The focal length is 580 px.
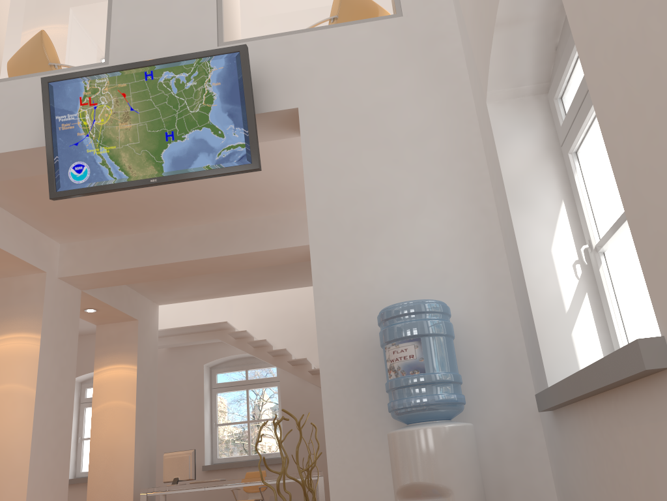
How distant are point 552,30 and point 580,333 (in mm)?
1513

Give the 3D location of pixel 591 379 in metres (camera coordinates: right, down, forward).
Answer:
(0.85, 0.42, 1.89)

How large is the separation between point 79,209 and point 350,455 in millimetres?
4052

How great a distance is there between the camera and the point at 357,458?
9.88ft

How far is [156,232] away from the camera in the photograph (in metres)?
6.39

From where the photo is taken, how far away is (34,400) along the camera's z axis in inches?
224

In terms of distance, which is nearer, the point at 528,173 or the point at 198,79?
the point at 528,173

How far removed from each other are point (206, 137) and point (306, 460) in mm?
6812

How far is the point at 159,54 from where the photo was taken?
13.5 ft

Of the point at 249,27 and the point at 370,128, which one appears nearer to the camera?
the point at 370,128

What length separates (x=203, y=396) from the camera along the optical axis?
9696 millimetres

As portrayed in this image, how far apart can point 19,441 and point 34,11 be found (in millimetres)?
3916

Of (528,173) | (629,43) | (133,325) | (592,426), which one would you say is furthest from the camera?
(133,325)

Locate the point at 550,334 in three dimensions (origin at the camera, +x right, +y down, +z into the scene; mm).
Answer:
(1052, 407, 2807)

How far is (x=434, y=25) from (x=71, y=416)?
5.40 metres

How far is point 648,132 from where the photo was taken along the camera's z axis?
1.43 meters

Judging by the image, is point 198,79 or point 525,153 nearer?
point 525,153

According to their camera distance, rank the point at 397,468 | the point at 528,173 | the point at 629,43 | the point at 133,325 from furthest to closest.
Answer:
1. the point at 133,325
2. the point at 528,173
3. the point at 397,468
4. the point at 629,43

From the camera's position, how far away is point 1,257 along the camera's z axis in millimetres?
5676

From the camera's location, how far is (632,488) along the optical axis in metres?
1.84

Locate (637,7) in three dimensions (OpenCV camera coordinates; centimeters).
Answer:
(74, -59, 141)

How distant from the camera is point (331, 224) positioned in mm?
3485

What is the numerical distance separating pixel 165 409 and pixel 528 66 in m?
8.47
